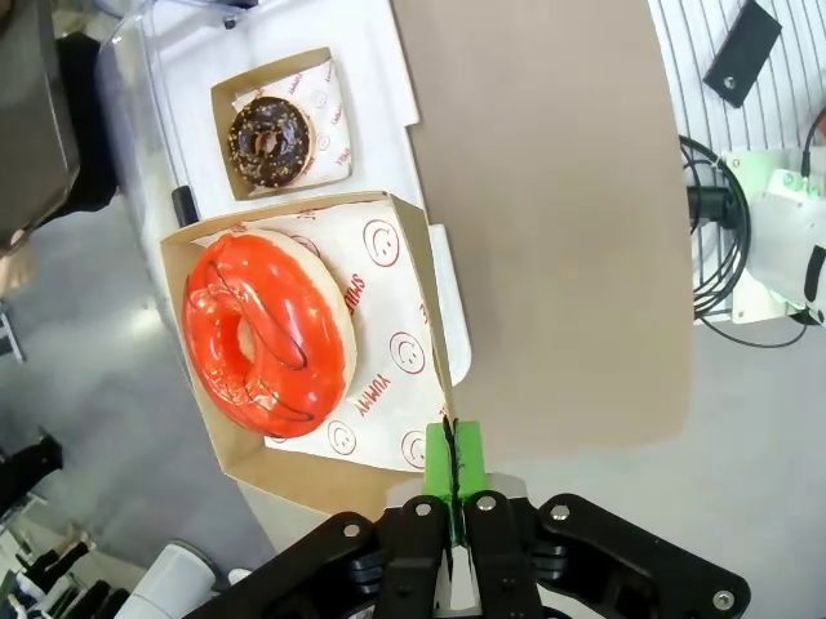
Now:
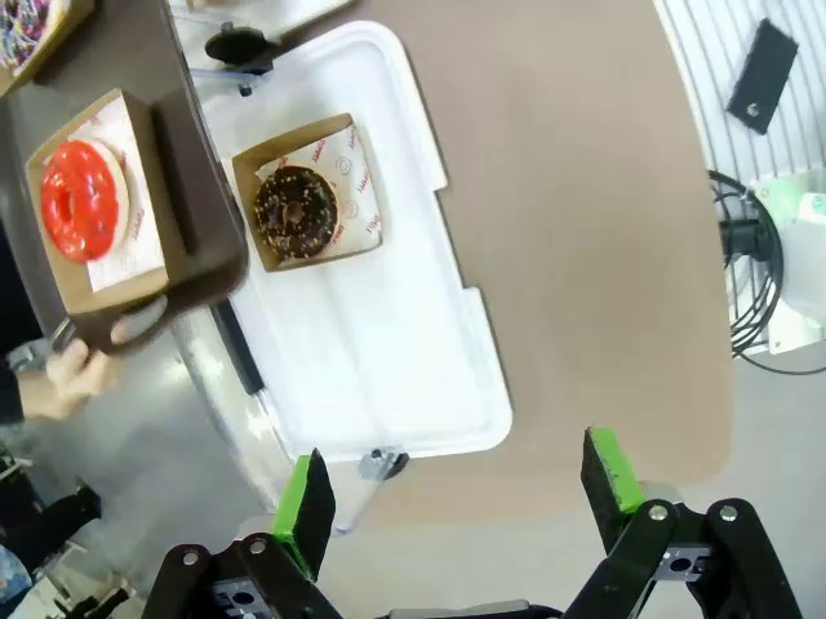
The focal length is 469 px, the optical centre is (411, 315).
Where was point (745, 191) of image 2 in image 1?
[716, 159]
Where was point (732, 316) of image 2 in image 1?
[696, 281]
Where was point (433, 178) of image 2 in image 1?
[405, 114]
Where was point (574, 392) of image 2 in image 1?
[533, 337]
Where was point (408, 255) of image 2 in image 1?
[376, 189]
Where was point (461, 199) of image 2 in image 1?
[432, 136]
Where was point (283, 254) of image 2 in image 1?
[253, 183]
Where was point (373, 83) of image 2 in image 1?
[355, 21]
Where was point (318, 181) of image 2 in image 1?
[292, 111]
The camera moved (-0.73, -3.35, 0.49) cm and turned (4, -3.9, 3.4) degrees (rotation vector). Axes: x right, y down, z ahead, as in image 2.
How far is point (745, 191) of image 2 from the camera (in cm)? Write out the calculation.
In image 1: (716, 159)
Lens distortion: too large to triangulate
Estimated depth ≈ 45.7 cm
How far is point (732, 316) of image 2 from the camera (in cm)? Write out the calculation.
In image 1: (696, 281)
Lens distortion: too large to triangulate
Estimated depth ≈ 50.6 cm
